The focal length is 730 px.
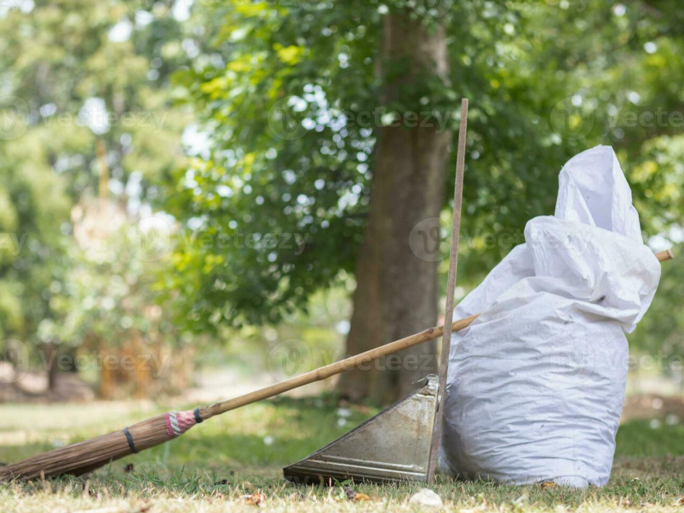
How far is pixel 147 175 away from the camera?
651 inches

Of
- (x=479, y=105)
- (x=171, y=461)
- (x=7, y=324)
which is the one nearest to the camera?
(x=171, y=461)

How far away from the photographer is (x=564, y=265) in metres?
3.23

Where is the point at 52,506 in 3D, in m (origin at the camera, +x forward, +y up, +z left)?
(2.45, -0.85, 0.98)

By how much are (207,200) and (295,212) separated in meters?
0.96

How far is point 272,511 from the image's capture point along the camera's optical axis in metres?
2.48

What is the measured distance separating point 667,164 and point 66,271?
12311 mm

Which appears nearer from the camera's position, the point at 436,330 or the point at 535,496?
the point at 535,496

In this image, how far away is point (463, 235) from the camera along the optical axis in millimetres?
8399

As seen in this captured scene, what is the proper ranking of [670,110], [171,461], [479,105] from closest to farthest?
1. [171,461]
2. [479,105]
3. [670,110]

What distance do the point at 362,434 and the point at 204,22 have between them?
12780 millimetres

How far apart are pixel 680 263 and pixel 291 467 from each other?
10.3 metres

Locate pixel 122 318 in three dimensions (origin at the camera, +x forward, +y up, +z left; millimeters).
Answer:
(14744, -1253, 4462)

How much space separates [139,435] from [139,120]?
14.0m

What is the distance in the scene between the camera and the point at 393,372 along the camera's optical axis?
7024 mm

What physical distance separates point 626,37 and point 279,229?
640cm

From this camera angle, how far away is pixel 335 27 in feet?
20.7

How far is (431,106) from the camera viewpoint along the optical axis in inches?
247

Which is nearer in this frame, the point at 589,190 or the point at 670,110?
the point at 589,190

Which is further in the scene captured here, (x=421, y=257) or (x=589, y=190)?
(x=421, y=257)

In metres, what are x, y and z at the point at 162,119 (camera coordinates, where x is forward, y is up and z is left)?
(16.38, 3.09, 4.05)

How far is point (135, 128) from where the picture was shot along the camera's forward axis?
54.0 feet

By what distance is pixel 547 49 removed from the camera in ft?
32.6
